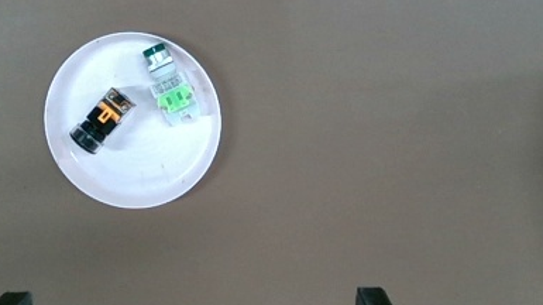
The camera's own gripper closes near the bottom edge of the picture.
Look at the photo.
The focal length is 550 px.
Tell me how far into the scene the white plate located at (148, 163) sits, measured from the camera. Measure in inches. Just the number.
23.1
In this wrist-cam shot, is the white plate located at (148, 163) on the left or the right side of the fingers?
left
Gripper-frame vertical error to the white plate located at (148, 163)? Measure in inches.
down: 1.9
